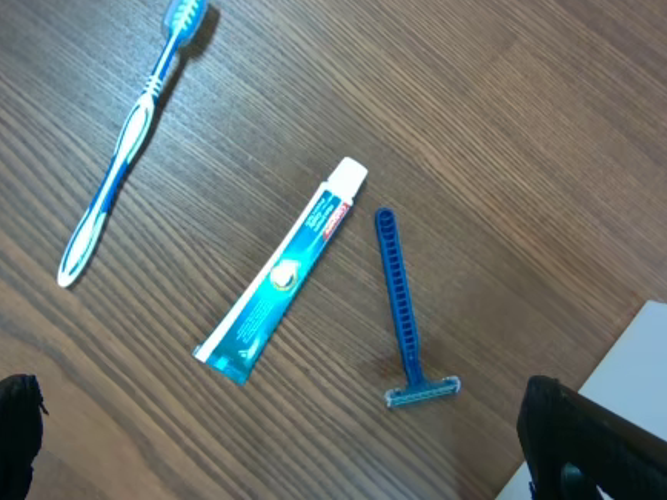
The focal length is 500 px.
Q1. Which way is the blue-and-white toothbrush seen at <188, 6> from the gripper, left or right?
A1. Looks like left.

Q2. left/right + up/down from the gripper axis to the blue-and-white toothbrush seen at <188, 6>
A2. Move 2.1 inches left and 2.3 inches up.

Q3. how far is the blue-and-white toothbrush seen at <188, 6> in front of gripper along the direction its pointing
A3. Looks like 9.0 inches.

